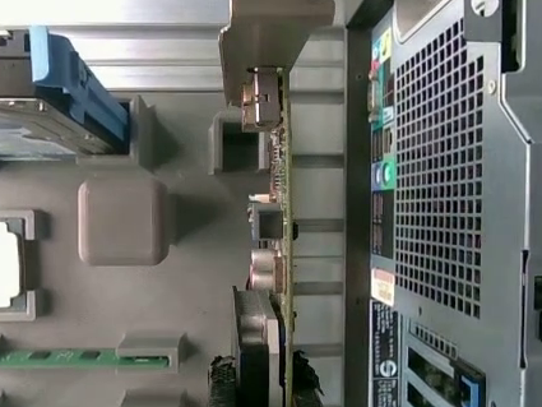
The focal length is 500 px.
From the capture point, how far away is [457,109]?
20.3cm

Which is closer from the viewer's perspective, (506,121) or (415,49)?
(506,121)

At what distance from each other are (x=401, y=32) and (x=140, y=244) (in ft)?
0.580

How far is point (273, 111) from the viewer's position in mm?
148

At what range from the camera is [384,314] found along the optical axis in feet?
0.996

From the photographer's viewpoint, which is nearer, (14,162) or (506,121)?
(506,121)

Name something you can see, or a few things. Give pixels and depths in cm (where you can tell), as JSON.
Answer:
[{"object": "tray", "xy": [60, 396], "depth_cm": 29.4}, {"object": "gpu", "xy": [281, 211]}, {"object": "case wall", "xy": [469, 172], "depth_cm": 18.9}]

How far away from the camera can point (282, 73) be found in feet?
0.490

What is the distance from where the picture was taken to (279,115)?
0.147 meters

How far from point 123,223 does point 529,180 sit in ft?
0.414

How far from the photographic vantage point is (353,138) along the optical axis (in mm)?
305

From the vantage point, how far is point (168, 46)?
12.25 inches

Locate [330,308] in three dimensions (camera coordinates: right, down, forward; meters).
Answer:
(0.037, 0.066, 0.316)

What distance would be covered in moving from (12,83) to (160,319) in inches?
7.31

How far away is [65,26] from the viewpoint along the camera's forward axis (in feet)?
1.004

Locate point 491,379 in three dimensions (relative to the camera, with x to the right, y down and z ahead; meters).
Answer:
(0.073, 0.059, 0.169)

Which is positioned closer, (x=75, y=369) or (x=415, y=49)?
(x=415, y=49)

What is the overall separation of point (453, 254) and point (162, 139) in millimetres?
182
